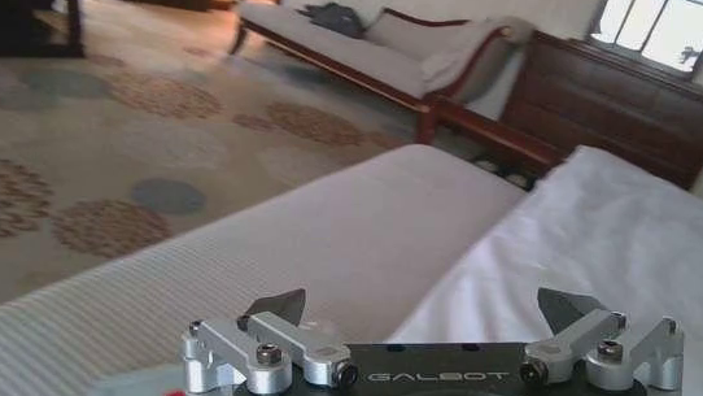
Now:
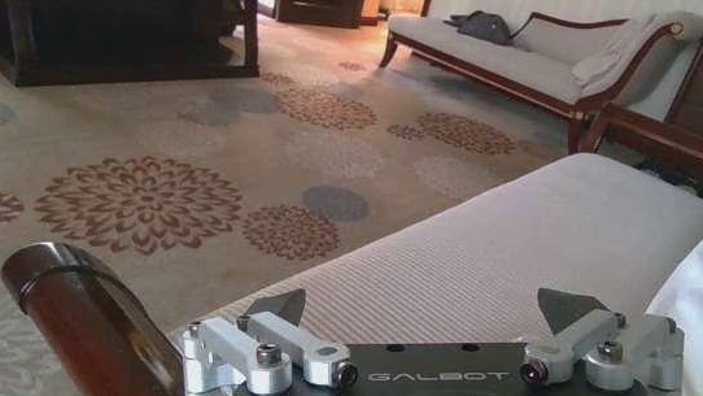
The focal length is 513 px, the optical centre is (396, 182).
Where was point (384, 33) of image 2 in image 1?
[235, 18]
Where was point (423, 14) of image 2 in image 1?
[278, 2]
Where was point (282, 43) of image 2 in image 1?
[117, 22]
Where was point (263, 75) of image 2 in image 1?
[91, 57]
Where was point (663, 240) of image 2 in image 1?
[475, 225]
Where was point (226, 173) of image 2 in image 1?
[34, 165]
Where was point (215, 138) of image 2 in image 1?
[24, 125]
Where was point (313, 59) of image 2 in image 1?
[153, 41]
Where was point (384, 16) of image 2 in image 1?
[237, 0]
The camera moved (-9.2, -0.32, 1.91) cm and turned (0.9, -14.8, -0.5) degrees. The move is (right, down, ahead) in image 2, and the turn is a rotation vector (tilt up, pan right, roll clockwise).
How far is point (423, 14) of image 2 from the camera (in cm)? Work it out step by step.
In image 1: (278, 2)
Lens distortion: small
Corrected for the turn = (278, 2) rotated by (-0.9, 14.8, 0.5) degrees = (414, 15)
Parallax in x = 414 − 423 = -9 px, too small to triangulate
Depth by eye ≈ 433.1 cm
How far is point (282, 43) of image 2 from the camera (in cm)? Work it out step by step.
In image 1: (117, 22)
Lens distortion: small
Corrected for the turn = (117, 22) rotated by (-0.9, 14.8, 0.5) degrees = (273, 44)
Parallax in x = 273 − 282 = -9 px, too small to triangulate
Depth by eye ≈ 370.0 cm
